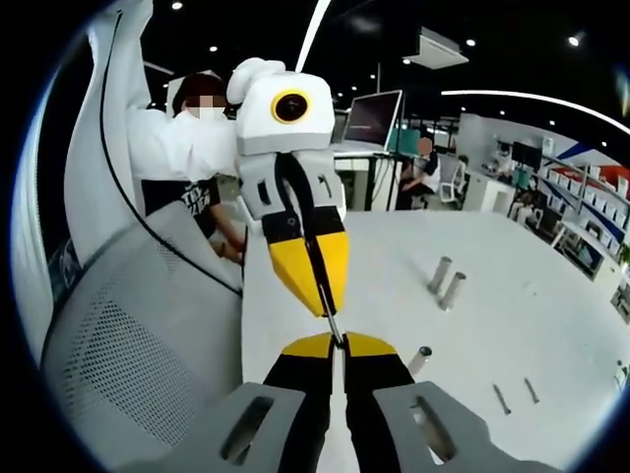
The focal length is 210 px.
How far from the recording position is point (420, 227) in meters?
0.562

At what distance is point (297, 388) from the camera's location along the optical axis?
0.060m

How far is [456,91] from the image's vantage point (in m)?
3.214

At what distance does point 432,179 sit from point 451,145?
3824 millimetres

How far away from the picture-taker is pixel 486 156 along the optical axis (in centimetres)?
377.4

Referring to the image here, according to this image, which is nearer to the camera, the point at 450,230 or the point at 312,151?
the point at 312,151

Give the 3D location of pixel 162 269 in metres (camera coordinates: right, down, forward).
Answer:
(-0.184, 0.031, 0.180)

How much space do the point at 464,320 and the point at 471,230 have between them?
44.8 centimetres

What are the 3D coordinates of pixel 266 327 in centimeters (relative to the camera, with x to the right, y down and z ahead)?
(-7.9, 11.1, 24.7)

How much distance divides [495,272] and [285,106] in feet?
1.710

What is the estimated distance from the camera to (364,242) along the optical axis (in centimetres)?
46.1

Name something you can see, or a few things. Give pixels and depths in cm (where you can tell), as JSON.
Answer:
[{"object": "thin cotter pin", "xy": [332, 323]}, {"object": "lone metal pin", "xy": [420, 360], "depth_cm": 15.8}]

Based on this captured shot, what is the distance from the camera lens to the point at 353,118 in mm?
829

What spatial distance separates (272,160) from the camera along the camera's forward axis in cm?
14.9

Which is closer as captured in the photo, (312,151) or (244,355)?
(312,151)

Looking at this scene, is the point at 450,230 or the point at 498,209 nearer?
the point at 450,230

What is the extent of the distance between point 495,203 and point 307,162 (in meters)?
3.909

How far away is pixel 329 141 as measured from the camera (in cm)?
16.0
